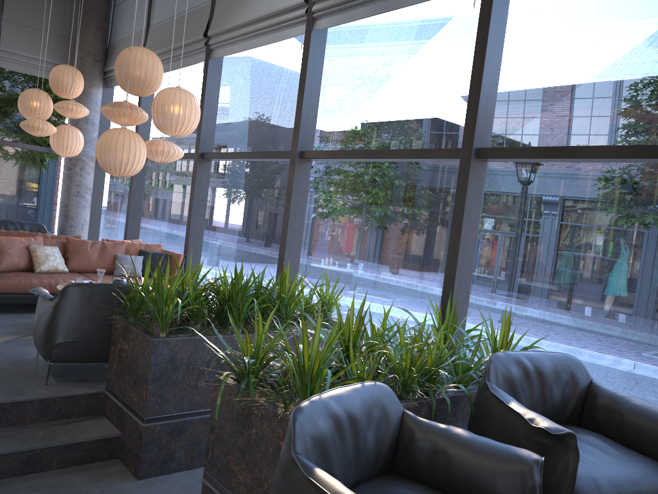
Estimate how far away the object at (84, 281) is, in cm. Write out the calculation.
Endpoints: (69, 282), (98, 282)
True size ≈ 30.0 cm
Size in the image = 98 - 69 = 29 px
Focal length ≈ 570 px
Distance = focal length · true size / size in the image = 570 · 30.0 / 29 = 589.7 cm
